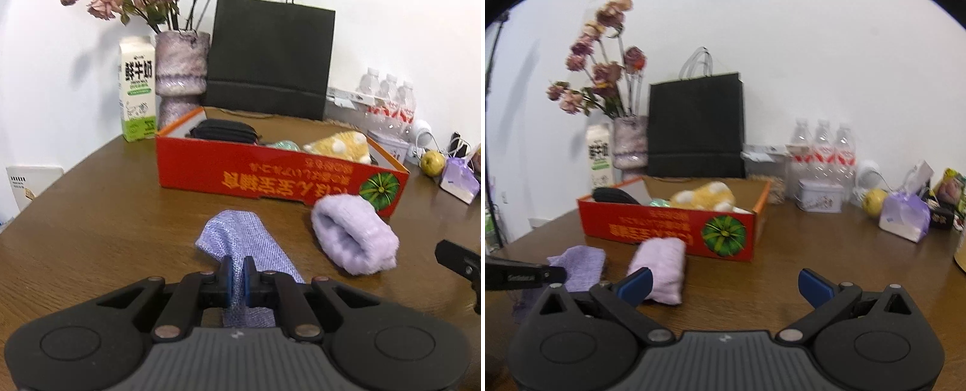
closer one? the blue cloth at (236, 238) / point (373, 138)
the blue cloth at (236, 238)
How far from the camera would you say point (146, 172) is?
roughly 341 millimeters
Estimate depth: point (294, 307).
roughly 70 millimeters
